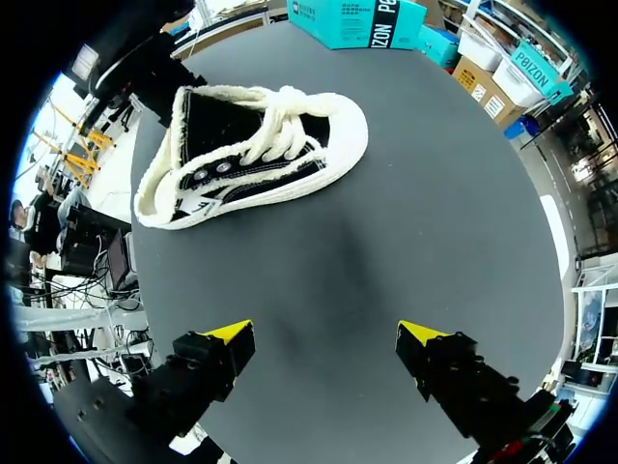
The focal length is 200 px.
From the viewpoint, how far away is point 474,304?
188mm

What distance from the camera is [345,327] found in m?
0.187

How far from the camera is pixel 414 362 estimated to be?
0.075 metres

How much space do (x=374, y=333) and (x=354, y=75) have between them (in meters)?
0.380

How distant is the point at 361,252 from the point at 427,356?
14.0cm

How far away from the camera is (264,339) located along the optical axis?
0.605 feet

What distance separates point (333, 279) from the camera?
7.67 inches

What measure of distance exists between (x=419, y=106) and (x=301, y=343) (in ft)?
1.201

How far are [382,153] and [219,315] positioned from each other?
0.862 ft

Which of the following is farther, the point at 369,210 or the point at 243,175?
the point at 369,210

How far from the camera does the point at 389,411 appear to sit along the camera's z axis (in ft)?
0.550

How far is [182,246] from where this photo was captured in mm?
201

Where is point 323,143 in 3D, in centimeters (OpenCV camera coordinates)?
(0.1, -9.4, 17.0)

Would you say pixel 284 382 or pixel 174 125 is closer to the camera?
pixel 174 125

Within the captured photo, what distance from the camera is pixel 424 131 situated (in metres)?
0.228

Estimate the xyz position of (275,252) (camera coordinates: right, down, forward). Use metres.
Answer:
(-0.047, 0.006, 0.200)

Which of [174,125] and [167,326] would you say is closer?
[174,125]
